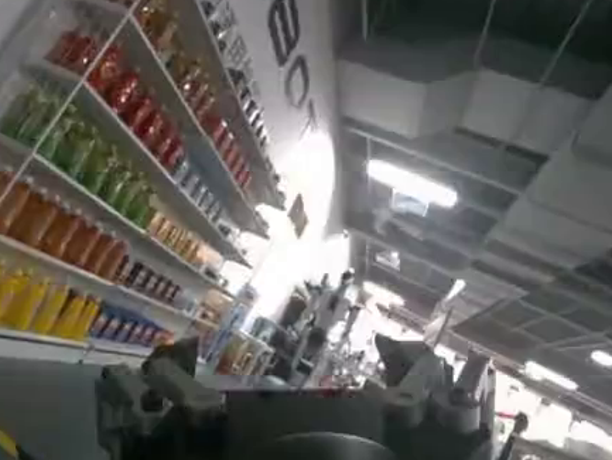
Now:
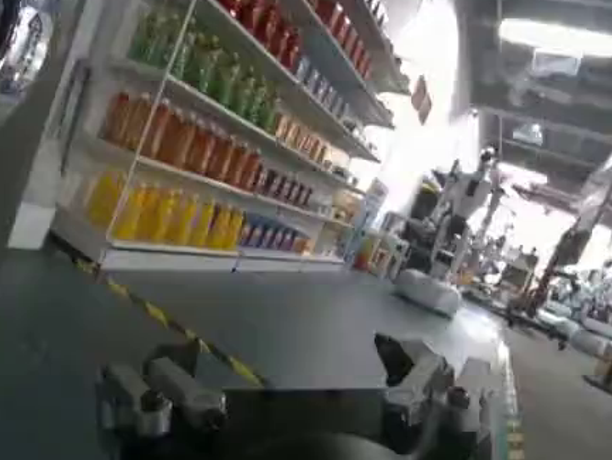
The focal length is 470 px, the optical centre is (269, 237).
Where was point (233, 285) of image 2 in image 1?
[76, 379]
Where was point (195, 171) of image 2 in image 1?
[50, 253]
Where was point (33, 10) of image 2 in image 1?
out of view
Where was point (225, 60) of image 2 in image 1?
[101, 150]
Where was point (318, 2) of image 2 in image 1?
[204, 115]
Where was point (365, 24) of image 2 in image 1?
[248, 142]
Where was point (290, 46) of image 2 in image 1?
[171, 149]
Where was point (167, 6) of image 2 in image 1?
[48, 89]
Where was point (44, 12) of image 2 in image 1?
out of view
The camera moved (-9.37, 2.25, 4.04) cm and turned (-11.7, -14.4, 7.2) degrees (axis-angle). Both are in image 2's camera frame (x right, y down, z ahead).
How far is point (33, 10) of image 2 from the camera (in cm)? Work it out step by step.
Match in image 1: out of view, so can't triangulate
Depth ~ 69.5 cm
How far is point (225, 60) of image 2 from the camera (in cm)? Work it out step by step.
Match in image 1: (101, 150)
Lens distortion: small
Without the rotation = (101, 150) rotated by (11.7, 14.4, -7.2) degrees = (205, 69)
Parallax in x = 205 - 225 = -20 px
Pixels from centre = 205 - 269 = -64 px
Depth = (focal length * move right - pixels from centre * move ahead) / parallax = (470 * (-9.37) - (-64) * 4.04) / (-20) = (-4403.9 - (-258.56)) / (-20) = -4145.34 / (-20) = 207.3 cm
